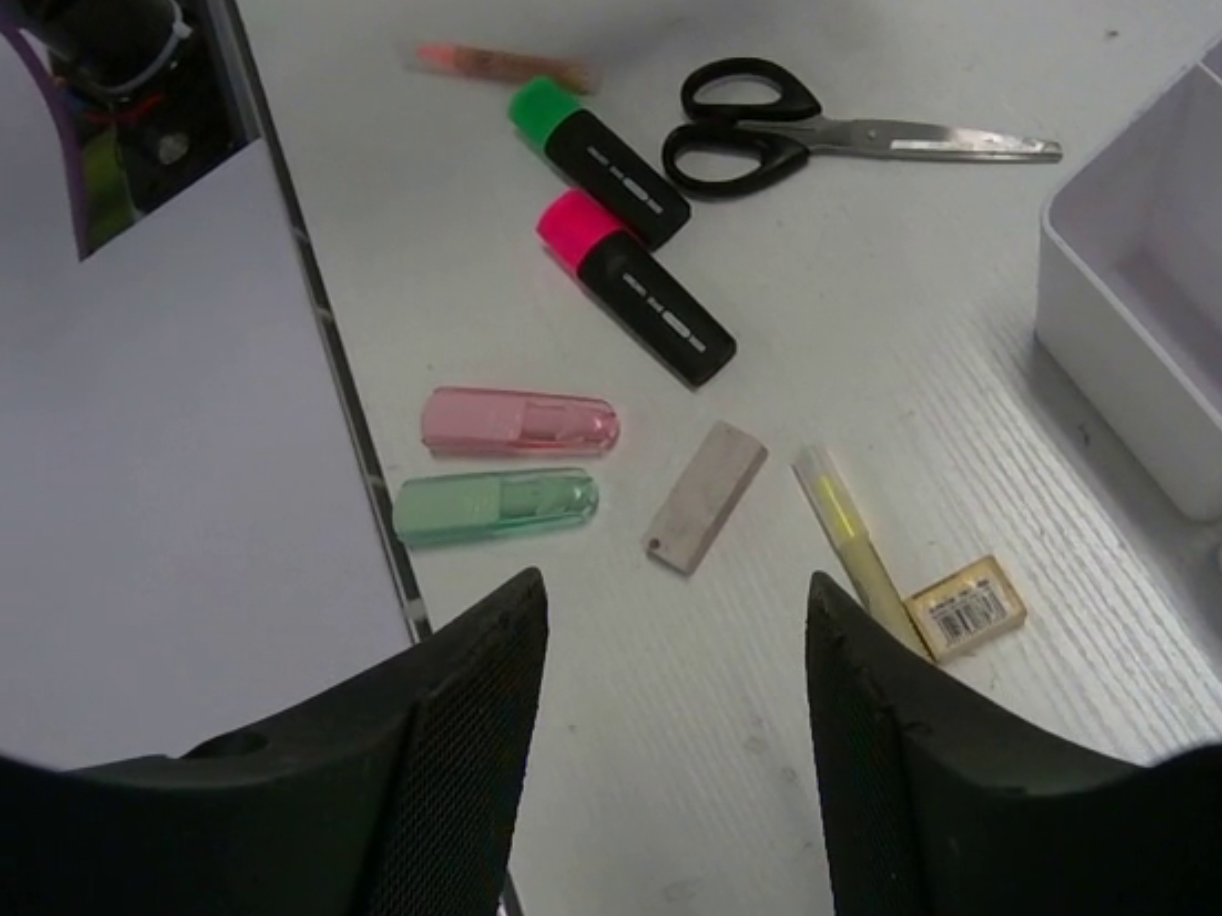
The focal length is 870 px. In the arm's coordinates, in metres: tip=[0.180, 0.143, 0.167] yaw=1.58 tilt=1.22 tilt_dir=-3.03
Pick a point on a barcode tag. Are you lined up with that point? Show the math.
Barcode tag: pixel (972, 606)
Going straight down, the gripper lands at: (821, 687)
Gap right in the image ≈ 0.051 m
Gap up in the image ≈ 0.023 m
Image right, in the arm's axes = (cos(yaw), sin(yaw)) = (cos(1.58), sin(1.58)) = (-0.009, 1.000)
Image up, in the arm's axes = (-sin(yaw), cos(yaw)) = (-1.000, -0.009)
Move = gap right · image right + gap up · image up = 0.051 · (-0.009, 1.000) + 0.023 · (-1.000, -0.009) = (-0.023, 0.051) m
Goal = tip + move = (0.180, 0.143) + (-0.023, 0.051) = (0.157, 0.194) m
Distance to move = √((-0.023)² + 0.051²) = 0.056 m
Lined up (within 0.02 m)? 0.056 ≥ 0.02, so no
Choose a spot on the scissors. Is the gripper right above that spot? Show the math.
Scissors: pixel (781, 129)
Going straight down, the gripper lands at: (821, 687)
Gap right in the image ≈ -0.006 m
Gap up in the image ≈ 0.223 m
Image right, in the arm's axes = (cos(yaw), sin(yaw)) = (cos(1.58), sin(1.58)) = (-0.009, 1.000)
Image up, in the arm's axes = (-sin(yaw), cos(yaw)) = (-1.000, -0.009)
Move = gap right · image right + gap up · image up = -0.006 · (-0.009, 1.000) + 0.223 · (-1.000, -0.009) = (-0.223, -0.008) m
Goal = tip + move = (0.180, 0.143) + (-0.223, -0.008) = (-0.043, 0.135) m
Distance to move = √((-0.223)² + (-0.008)²) = 0.223 m
Lined up (within 0.02 m)? 0.223 ≥ 0.02, so no
